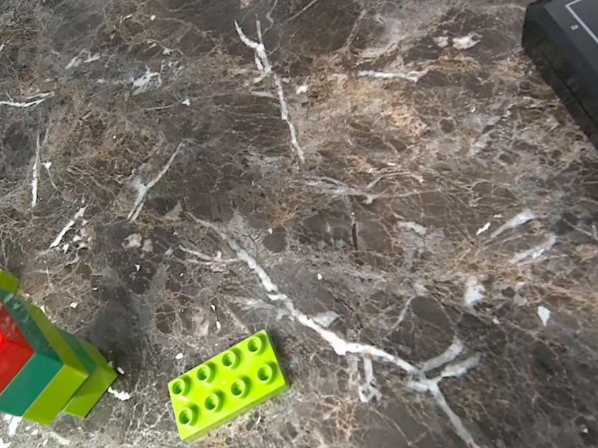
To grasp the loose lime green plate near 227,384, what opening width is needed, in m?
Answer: Something like 0.033 m.
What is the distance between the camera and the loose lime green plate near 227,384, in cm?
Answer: 24.5 cm or so.
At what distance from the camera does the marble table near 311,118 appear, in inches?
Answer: Estimated at 12.5 in.
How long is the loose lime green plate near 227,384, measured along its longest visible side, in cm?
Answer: I'd say 6.4 cm.
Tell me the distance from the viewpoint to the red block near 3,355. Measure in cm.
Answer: About 20.2 cm.
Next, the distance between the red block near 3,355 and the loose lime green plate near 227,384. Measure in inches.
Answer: Roughly 4.3 in in a straight line.
